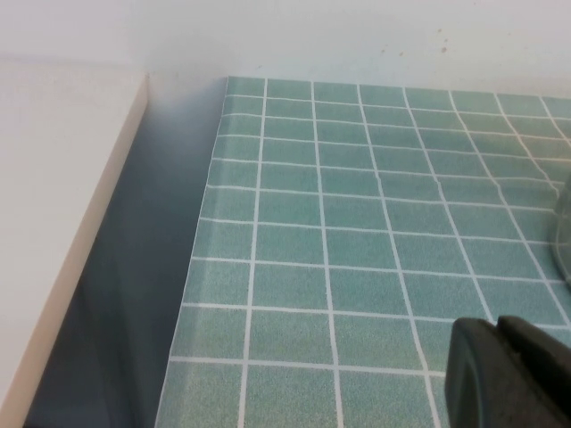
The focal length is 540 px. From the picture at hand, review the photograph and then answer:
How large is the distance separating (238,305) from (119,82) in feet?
1.166

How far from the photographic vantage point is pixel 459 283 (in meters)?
0.370

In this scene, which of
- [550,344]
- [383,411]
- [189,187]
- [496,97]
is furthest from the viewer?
[189,187]

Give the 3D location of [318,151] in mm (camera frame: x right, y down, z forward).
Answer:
(34, -66, 499)

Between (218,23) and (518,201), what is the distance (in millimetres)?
351

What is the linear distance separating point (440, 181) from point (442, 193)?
20 millimetres

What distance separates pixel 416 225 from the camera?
1.374 ft

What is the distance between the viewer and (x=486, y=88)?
0.623m

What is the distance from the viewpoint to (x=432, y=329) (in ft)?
1.100

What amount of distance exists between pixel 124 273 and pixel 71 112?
34.1 cm

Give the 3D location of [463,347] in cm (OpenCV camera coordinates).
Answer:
(3.4, 2.4, 10.2)

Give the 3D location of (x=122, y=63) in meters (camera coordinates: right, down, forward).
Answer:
(-0.178, -0.176, 0.606)

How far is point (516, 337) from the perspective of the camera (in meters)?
0.100

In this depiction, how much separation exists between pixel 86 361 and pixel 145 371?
10.2 centimetres

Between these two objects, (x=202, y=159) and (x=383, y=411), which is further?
(x=202, y=159)

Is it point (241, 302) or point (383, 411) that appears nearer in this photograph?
point (383, 411)

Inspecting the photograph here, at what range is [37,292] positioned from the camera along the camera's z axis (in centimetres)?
34.3

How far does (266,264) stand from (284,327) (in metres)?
0.057

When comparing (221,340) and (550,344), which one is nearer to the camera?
(550,344)

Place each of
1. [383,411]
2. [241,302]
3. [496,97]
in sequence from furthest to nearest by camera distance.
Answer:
[496,97] → [241,302] → [383,411]

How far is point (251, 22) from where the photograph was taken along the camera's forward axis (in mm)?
575

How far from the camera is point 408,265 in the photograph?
0.381m

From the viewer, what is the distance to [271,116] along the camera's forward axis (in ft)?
1.794
